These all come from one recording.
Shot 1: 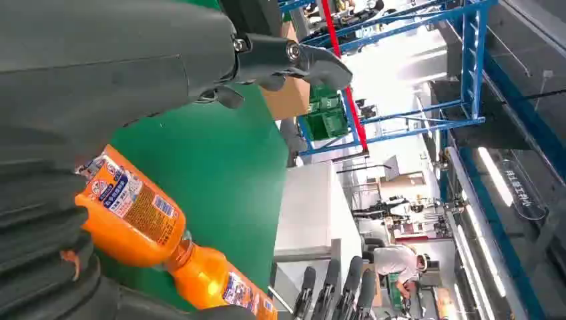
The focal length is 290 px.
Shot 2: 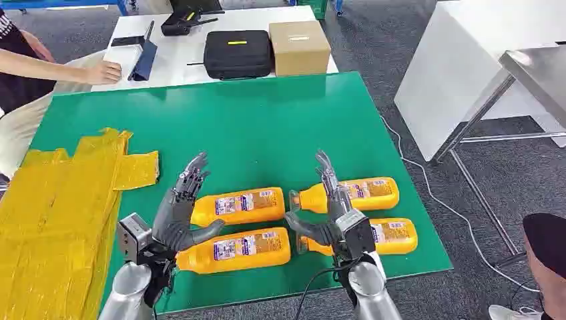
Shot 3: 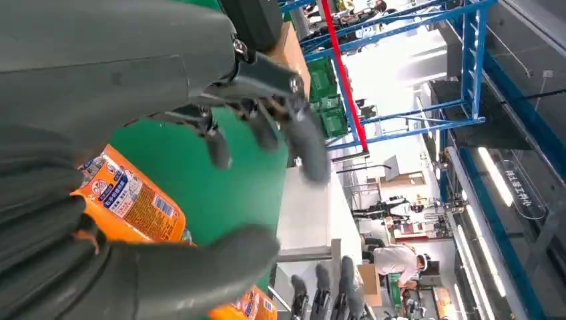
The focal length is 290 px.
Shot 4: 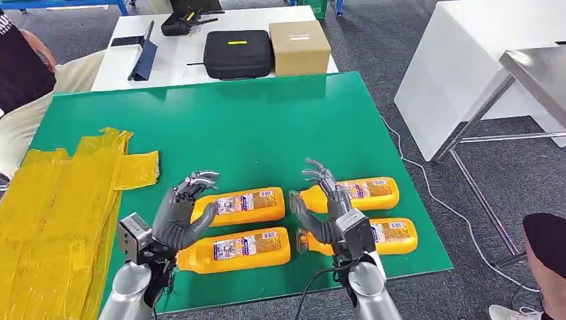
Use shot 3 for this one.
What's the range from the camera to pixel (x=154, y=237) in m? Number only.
0.30

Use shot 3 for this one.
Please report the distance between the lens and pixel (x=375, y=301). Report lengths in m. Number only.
1.70

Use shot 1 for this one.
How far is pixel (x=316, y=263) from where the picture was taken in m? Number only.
1.35

